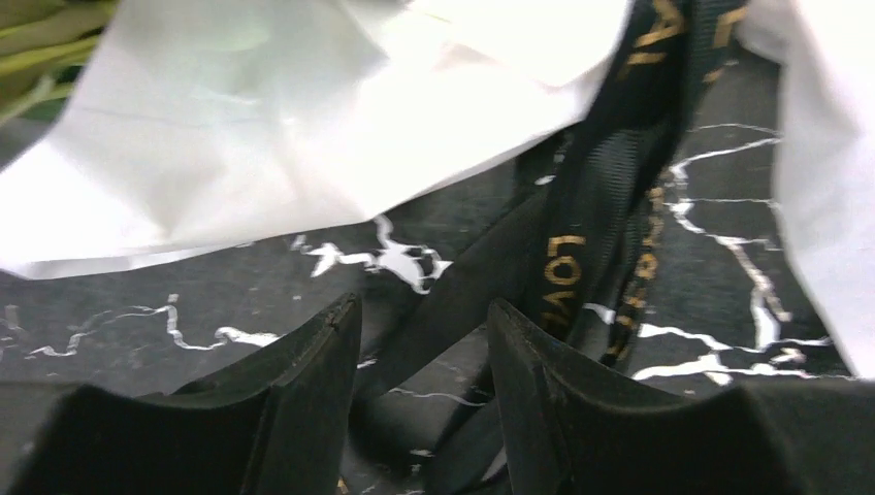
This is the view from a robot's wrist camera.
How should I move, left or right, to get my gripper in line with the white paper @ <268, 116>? Left for the white paper @ <268, 116>.
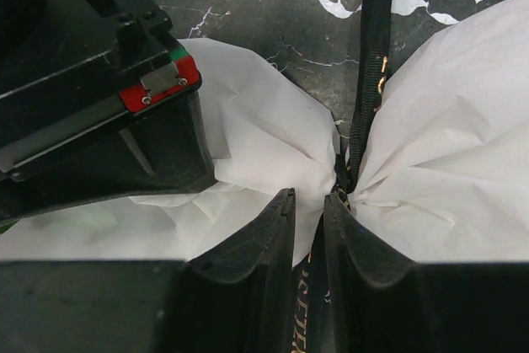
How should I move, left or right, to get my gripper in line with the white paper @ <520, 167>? Right for the white paper @ <520, 167>.
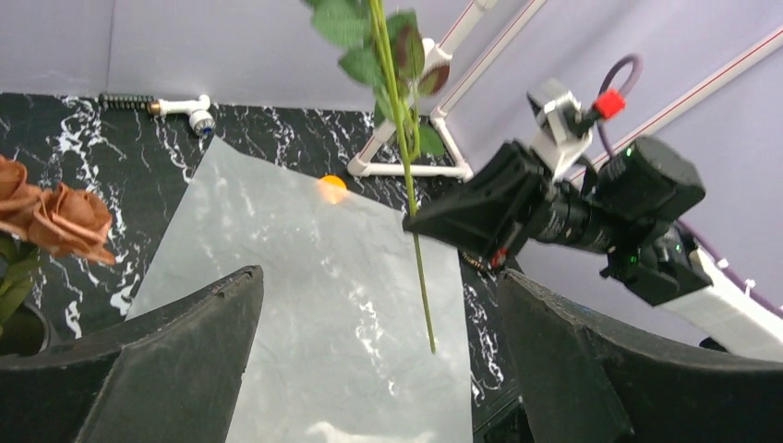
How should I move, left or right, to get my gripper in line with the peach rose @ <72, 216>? Left for the peach rose @ <72, 216>.
